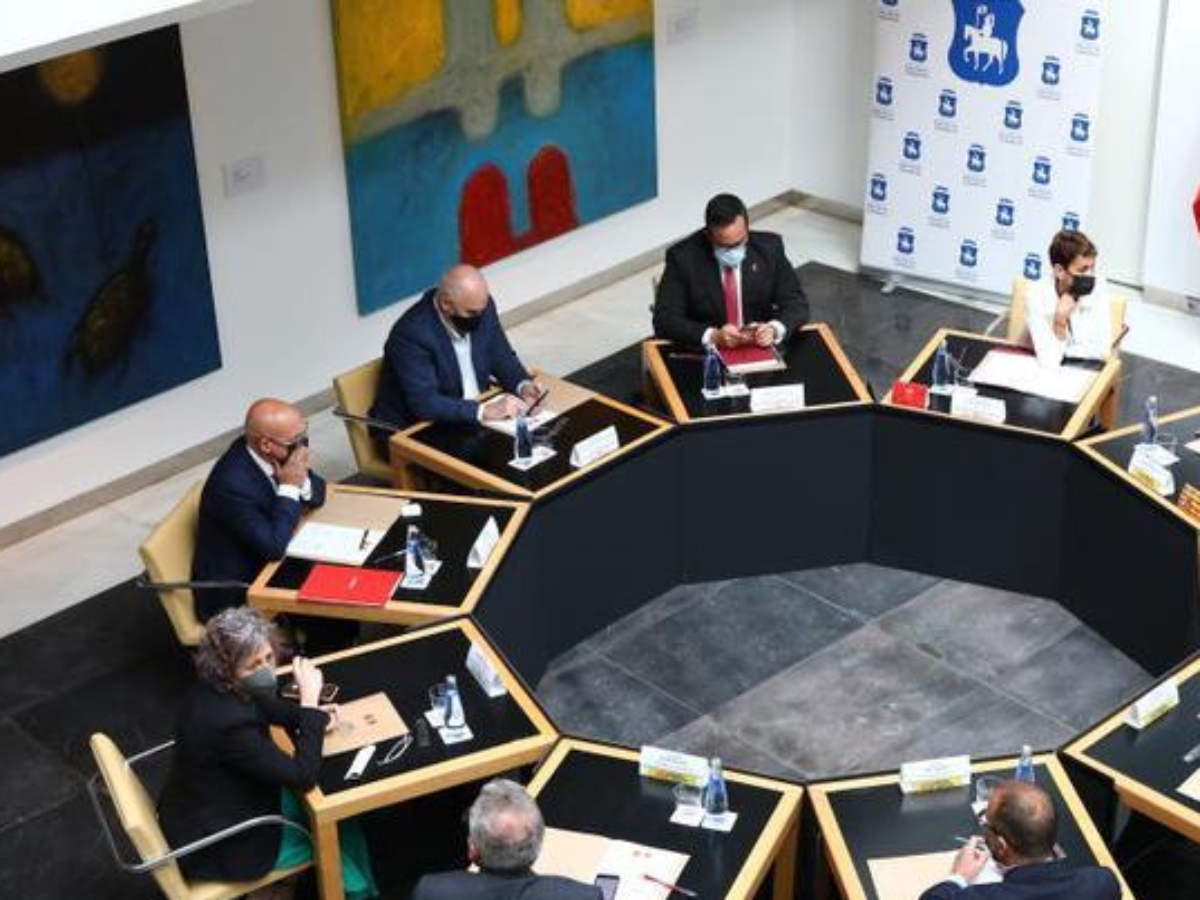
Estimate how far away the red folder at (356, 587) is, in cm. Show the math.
Edge pixels: (303, 582), (396, 590)
Real size ≈ 31.6 cm
Size in the image = √((396 − 303)² + (590 − 582)²) = 93 px
Focal length ≈ 1980 px
Depth = focal length × real size / size in the image = 1980 × 31.6 / 93 = 672.8 cm
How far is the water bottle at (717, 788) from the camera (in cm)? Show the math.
Edge pixels: (711, 757), (719, 818)
Real size ≈ 17.5 cm
Size in the image = √((719 − 711)² + (818 − 757)²) = 62 px
Depth = focal length × real size / size in the image = 1980 × 17.5 / 62 = 558.9 cm
